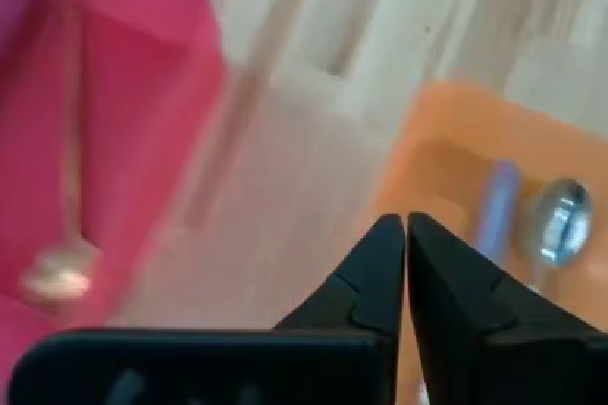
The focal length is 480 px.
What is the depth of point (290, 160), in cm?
26.6
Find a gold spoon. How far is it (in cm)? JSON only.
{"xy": [58, 279], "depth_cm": 22.6}
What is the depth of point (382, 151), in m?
0.27
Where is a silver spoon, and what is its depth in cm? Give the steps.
Position in the image: (557, 232)
Opposite edges: (527, 225), (583, 244)
Apparent size = √((583 - 527)² + (244 - 225)²) = 59 px
Actual size ≈ 3.0 cm
Distance from the camera = focal length × actual size / apparent size = 480 × 3.0 / 59 = 24.4 cm
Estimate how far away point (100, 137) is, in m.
0.26
